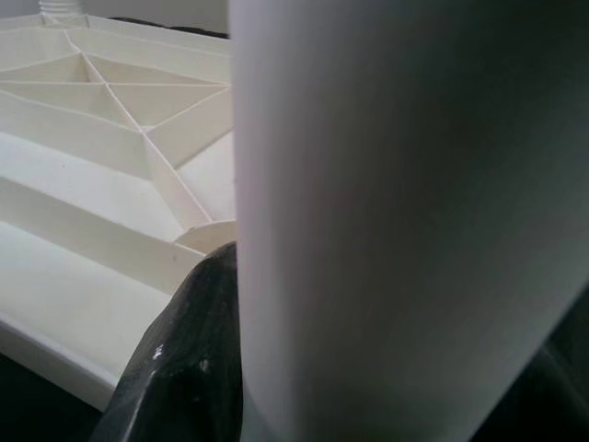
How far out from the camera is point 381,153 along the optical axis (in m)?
0.044

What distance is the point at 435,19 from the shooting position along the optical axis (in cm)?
3.6

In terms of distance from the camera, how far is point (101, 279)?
0.502 ft

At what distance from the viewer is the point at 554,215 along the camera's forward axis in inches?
1.83

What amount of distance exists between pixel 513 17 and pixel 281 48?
0.024m

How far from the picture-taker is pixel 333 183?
4.8 centimetres

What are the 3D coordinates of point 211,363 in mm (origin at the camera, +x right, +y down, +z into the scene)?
(-13, 22, 56)

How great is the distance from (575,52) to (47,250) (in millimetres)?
186

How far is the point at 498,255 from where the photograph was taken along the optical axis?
0.049 metres

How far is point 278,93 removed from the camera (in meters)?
0.047

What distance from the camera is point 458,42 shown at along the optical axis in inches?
1.46

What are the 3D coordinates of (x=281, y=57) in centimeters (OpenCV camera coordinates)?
(-0.2, -1.9, 4.5)

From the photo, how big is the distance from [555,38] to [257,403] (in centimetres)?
6.3

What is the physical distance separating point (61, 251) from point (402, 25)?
170 millimetres

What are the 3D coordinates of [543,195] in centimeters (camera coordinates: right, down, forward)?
(3.0, -0.3, 4.5)

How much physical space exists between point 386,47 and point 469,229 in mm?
24

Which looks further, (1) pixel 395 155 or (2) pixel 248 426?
(2) pixel 248 426

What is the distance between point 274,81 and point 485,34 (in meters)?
0.024

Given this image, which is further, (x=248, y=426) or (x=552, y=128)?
(x=248, y=426)

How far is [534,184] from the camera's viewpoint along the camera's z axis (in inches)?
1.73

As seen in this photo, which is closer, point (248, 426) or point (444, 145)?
point (444, 145)
